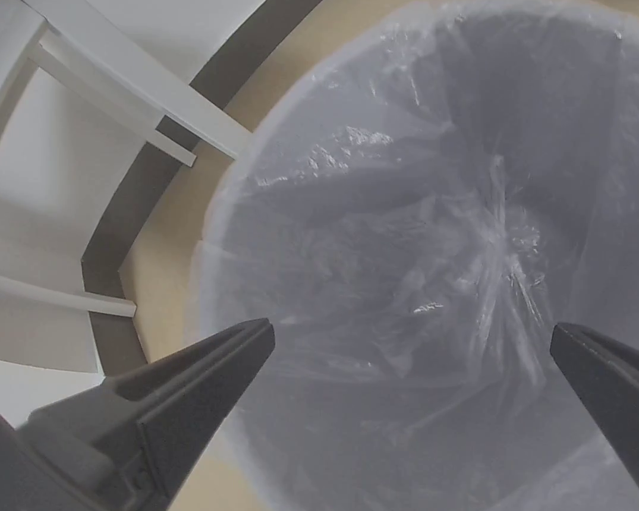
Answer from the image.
Operator: closer to camera: point (608, 413) or point (269, 88)?
Robot: Point (608, 413)
Operator: Is it point (583, 392) or point (408, 80) that's farther from the camera?
Robot: Point (408, 80)
Operator: I'd like the distance from the camera to point (273, 211). I need it in mm. Roughly is fine.
Robot: About 148 millimeters
Operator: I want to know how far point (264, 255) is from the camera. I need it in mm. Roughly is fine.
Robot: About 149 millimeters
